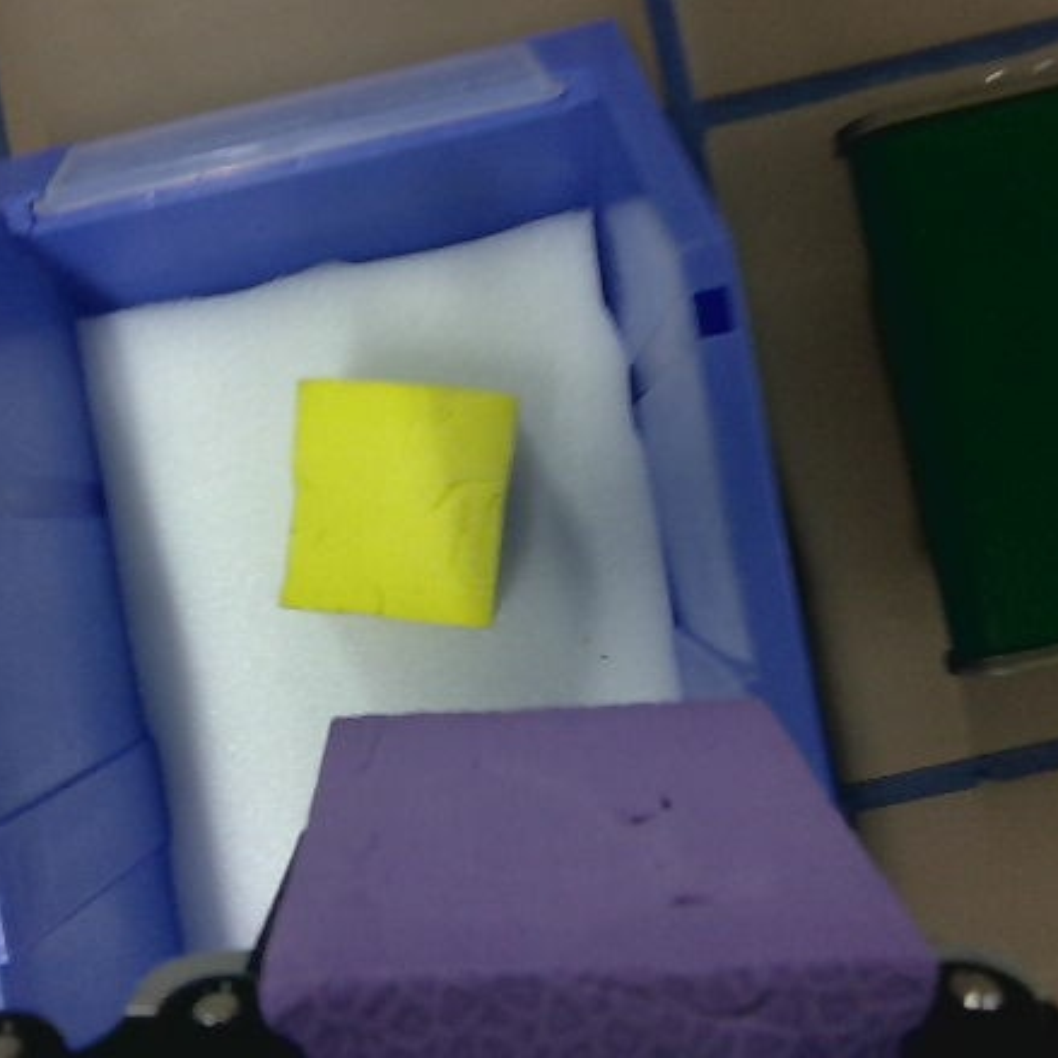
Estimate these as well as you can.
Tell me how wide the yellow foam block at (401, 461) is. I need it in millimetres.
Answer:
Something like 56 millimetres.
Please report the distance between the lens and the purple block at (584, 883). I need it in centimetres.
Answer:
About 12.4 centimetres from the camera.
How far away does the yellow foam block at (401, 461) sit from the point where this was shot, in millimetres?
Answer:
Maybe 298 millimetres.
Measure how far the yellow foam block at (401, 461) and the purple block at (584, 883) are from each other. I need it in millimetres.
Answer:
My estimate is 184 millimetres.
